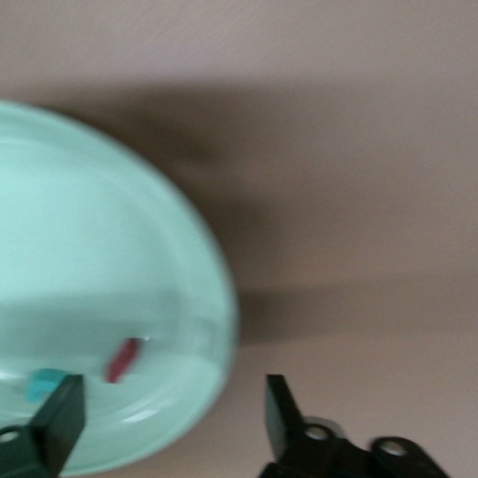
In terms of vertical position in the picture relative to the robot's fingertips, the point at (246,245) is further up.
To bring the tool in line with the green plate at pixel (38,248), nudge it left.
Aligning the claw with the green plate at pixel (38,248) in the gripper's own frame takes 6.3 cm to the left and 5.9 cm up.
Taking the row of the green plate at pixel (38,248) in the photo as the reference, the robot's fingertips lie below it.
